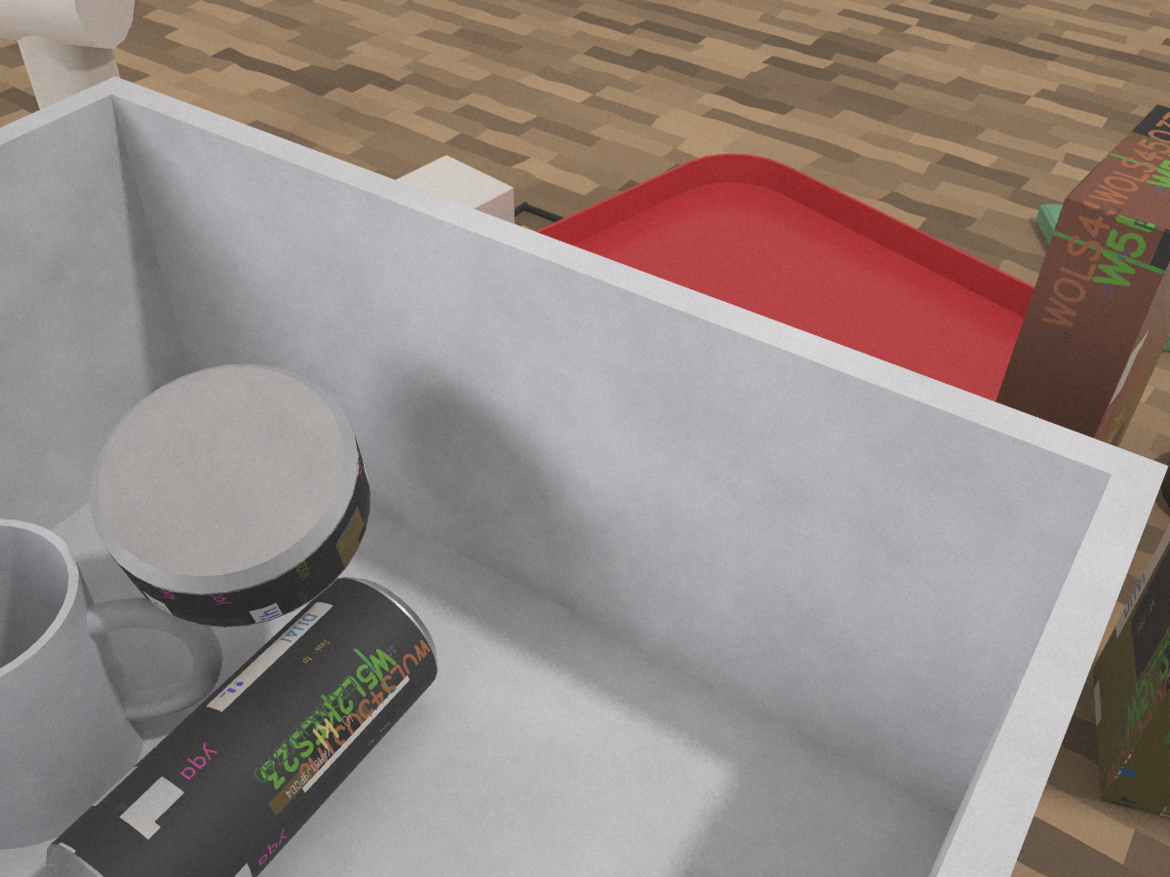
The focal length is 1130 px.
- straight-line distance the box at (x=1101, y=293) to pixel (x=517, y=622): 250 millimeters
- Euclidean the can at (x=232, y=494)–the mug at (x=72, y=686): 81 millimeters
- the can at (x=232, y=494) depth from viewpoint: 356 millimeters
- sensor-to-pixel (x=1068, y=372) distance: 415 millimeters
